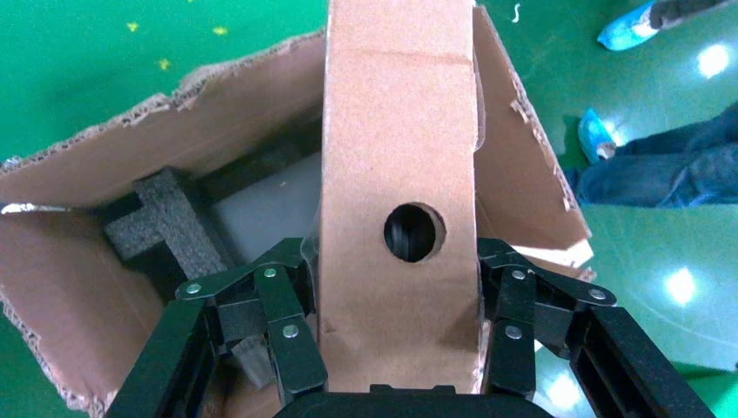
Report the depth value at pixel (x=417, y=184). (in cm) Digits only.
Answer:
12.1
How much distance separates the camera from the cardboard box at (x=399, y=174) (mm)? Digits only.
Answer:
120
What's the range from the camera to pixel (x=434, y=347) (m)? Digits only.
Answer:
0.118
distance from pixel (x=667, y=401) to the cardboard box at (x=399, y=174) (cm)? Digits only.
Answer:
8.4
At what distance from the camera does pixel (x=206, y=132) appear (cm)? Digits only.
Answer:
35.9
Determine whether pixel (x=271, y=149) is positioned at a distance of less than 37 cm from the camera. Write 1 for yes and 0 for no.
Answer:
0
